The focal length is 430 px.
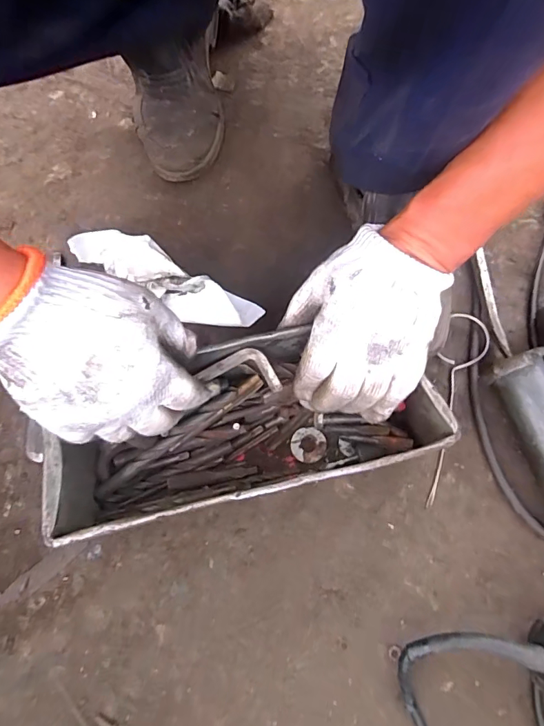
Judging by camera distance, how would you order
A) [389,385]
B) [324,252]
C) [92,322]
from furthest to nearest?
1. [324,252]
2. [389,385]
3. [92,322]

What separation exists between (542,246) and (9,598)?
629mm

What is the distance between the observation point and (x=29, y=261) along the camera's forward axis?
0.228 m

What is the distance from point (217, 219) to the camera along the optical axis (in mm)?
503

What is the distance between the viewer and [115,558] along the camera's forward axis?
1.314 ft

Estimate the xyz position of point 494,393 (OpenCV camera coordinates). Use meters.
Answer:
(0.223, 0.029, 0.430)

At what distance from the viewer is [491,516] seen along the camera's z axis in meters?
0.403

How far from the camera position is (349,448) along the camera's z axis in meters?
0.417

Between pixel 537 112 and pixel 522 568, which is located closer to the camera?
pixel 537 112

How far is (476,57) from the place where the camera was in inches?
8.50

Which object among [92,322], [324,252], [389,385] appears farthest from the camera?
[324,252]

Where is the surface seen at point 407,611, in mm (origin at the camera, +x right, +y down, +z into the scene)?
(116, 212, 379)

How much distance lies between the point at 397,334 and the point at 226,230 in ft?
0.883

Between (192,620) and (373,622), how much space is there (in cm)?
15.4

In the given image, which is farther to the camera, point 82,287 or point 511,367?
point 511,367

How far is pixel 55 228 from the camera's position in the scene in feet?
1.628

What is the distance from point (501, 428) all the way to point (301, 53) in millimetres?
544

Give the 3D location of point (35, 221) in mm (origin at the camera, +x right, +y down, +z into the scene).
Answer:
(-269, -163, 498)

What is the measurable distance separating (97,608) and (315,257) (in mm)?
400

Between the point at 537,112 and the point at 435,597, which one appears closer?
the point at 537,112

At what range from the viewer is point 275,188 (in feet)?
1.681

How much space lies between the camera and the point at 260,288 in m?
0.489

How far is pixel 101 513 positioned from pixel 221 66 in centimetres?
56.0
